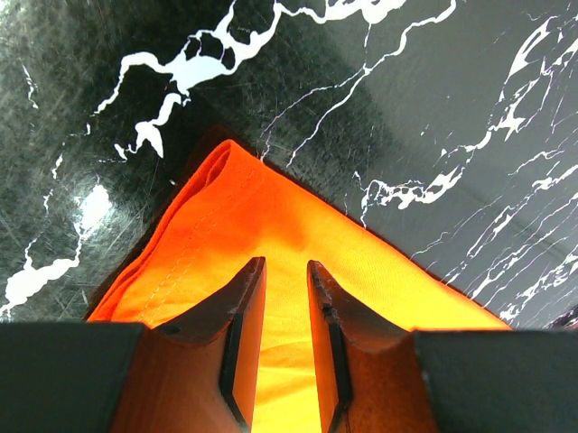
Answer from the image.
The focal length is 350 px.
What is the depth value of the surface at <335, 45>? 4.9 inches.
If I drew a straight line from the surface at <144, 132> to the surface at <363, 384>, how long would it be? 4.0 inches.
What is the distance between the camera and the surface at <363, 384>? 2.1 inches.
